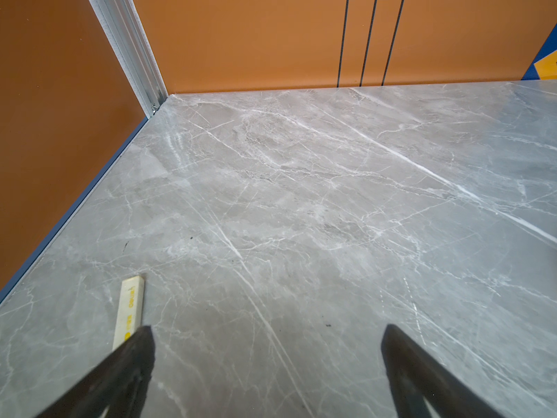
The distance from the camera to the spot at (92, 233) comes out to 22 cm.
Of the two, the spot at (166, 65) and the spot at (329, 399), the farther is the spot at (166, 65).
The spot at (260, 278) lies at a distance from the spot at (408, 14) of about 39 cm.
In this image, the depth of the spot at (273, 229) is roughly 21 cm.
